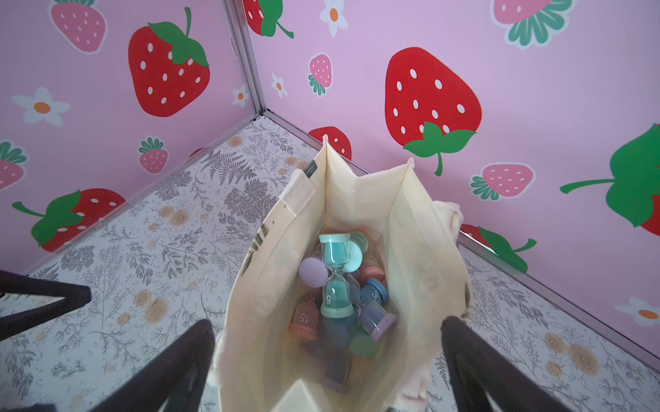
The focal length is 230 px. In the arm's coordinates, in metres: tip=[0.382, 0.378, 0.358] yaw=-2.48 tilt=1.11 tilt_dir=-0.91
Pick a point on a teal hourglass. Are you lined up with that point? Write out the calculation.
Teal hourglass: pixel (336, 282)
Spot straight below the gripper: (324, 375)
Offset right in the image ≈ 0.014 m
Offset up in the image ≈ 0.093 m
Image right, in the arm's axes = (cos(yaw), sin(yaw)) = (cos(-2.48), sin(-2.48)) = (-0.789, -0.614)
Image up, in the arm's axes = (-sin(yaw), cos(yaw)) = (0.614, -0.789)
Move = offset right × image right + offset up × image up = 0.014 × (-0.789, -0.614) + 0.093 × (0.614, -0.789) = (0.046, -0.082) m
Goal = tip + move = (0.382, 0.378) + (0.046, -0.082) = (0.428, 0.296) m
Distance to move = √(0.046² + (-0.082)²) = 0.094 m
Lined up (within 0.02 m)? 0.094 ≥ 0.02, so no
